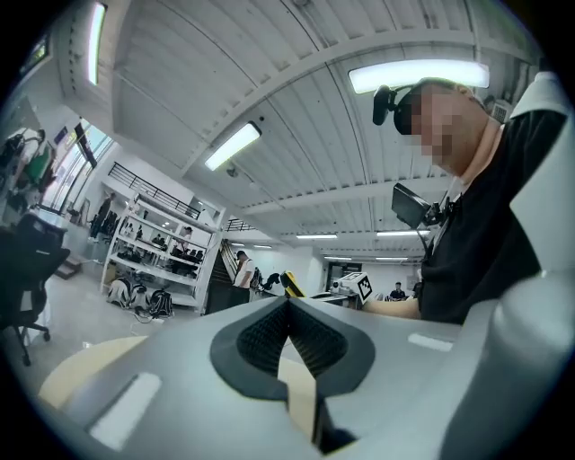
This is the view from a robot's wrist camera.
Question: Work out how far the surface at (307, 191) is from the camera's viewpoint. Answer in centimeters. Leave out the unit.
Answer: 261.4

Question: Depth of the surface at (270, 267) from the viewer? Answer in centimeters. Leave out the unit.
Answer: 596.6

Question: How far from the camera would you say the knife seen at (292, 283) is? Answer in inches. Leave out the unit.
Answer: 11.0

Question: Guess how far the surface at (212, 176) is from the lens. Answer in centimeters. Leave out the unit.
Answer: 267.6

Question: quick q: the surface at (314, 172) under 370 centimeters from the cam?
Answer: Yes

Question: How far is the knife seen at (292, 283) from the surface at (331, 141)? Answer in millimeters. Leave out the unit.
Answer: 1840

